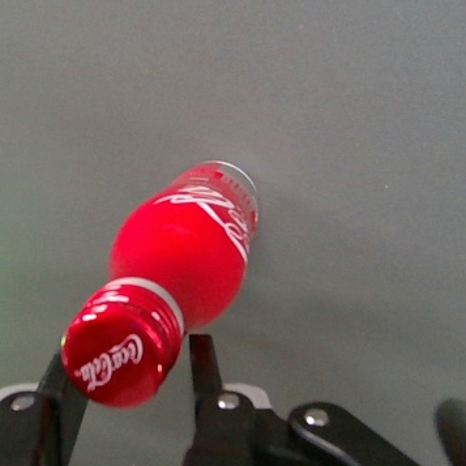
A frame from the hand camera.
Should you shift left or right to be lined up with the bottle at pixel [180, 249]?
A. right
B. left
A. right
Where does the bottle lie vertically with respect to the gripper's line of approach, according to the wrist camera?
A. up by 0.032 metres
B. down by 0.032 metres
A. up by 0.032 metres
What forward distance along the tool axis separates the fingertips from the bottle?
0.013 metres.
